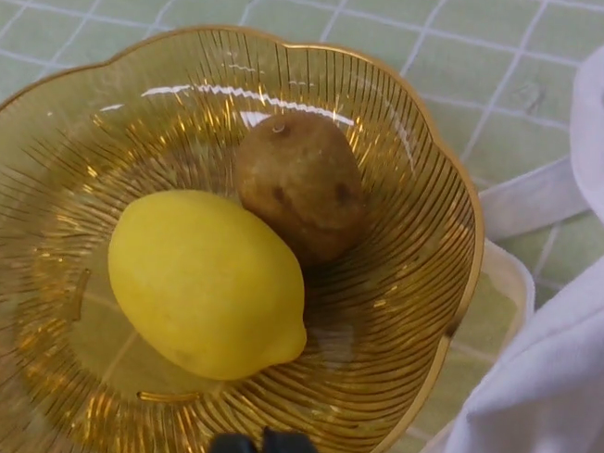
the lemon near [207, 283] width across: 7.5 cm
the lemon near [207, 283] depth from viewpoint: 31.4 cm
